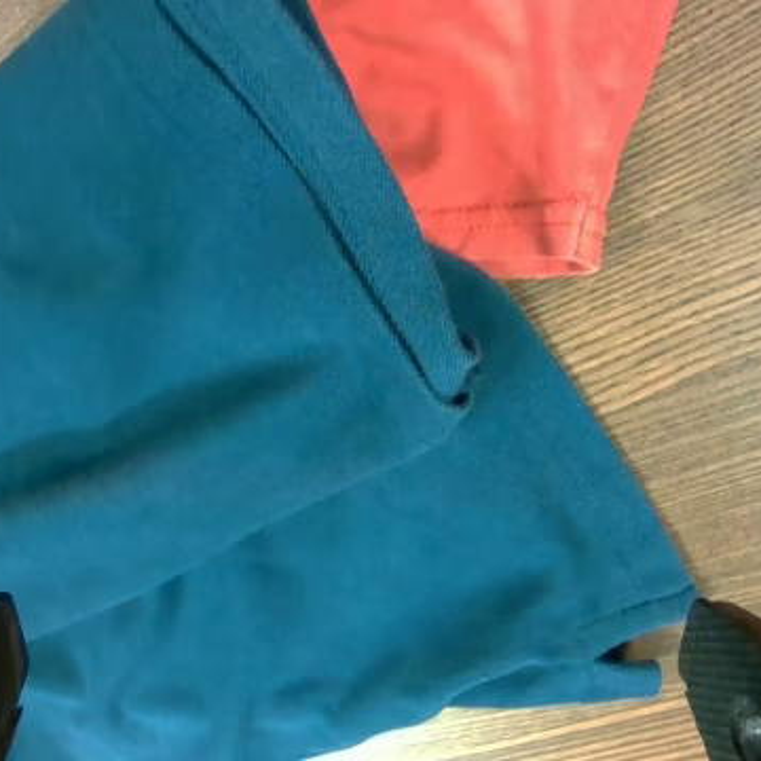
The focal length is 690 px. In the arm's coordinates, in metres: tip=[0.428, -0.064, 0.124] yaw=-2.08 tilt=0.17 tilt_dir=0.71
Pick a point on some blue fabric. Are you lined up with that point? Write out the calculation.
Blue fabric: pixel (113, 394)
Going straight down, the gripper lands at: (424, 387)
Error right in the image ≈ -0.106 m
Error up in the image ≈ -0.021 m
Image right, in the arm's axes = (cos(yaw), sin(yaw)) = (cos(-2.08), sin(-2.08)) = (-0.487, -0.873)
Image up, in the arm's axes = (-sin(yaw), cos(yaw)) = (0.873, -0.487)
Move = error right · image right + error up · image up = -0.106 · (-0.487, -0.873) + (-0.021) · (0.873, -0.487) = (0.033, 0.103) m
Goal = tip + move = (0.428, -0.064) + (0.033, 0.103) = (0.461, 0.039) m
Length of the move = √(0.033² + 0.103²) = 0.108 m
Lined up (within 0.02 m)? 0.108 ≥ 0.02, so no
